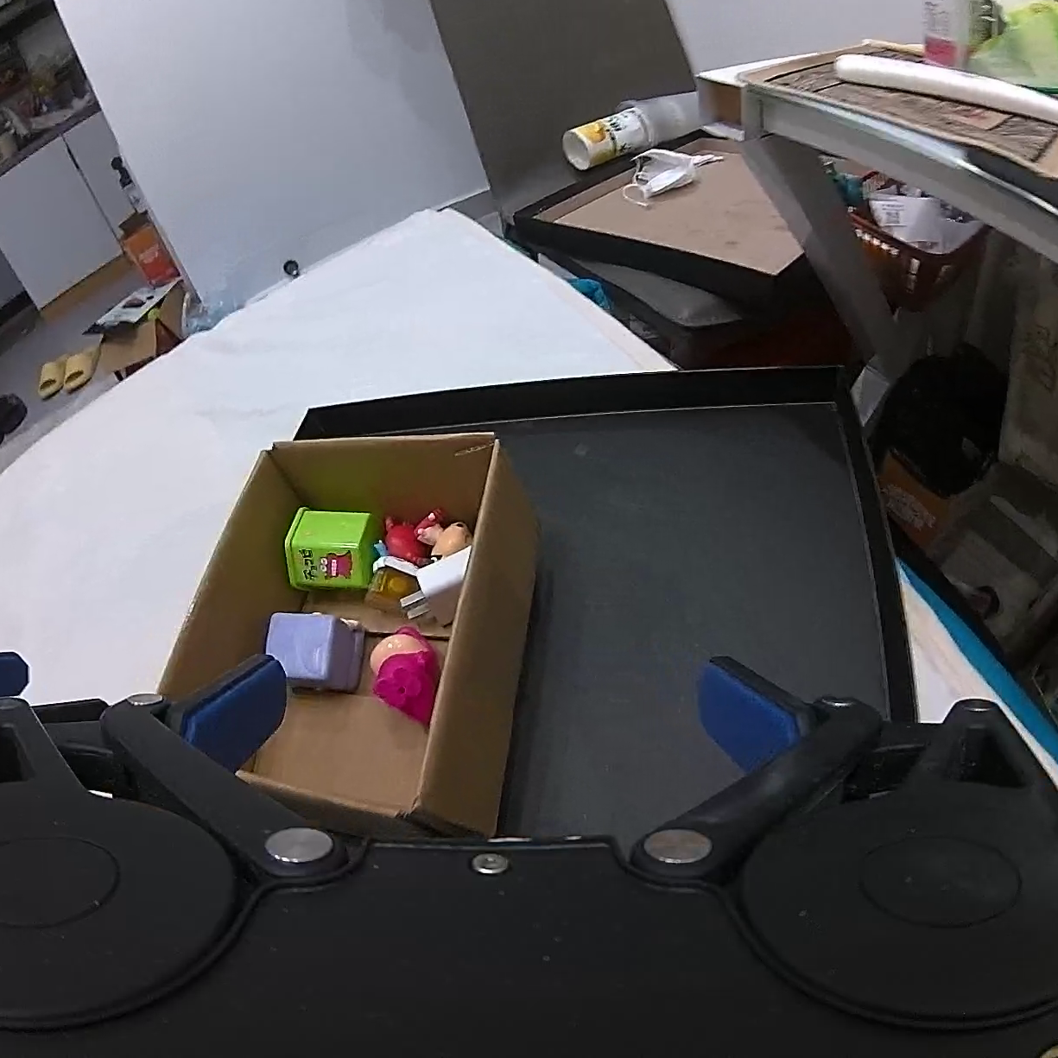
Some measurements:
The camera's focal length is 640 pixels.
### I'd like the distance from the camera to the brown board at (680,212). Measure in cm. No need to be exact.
70 cm.

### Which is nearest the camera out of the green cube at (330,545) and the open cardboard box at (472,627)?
The open cardboard box.

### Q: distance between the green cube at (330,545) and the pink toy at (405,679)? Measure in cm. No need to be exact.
11 cm.

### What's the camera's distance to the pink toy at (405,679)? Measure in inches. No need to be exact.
12 in.

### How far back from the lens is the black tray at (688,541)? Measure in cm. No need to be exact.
38 cm.

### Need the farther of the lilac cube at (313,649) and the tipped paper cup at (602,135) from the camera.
The tipped paper cup.

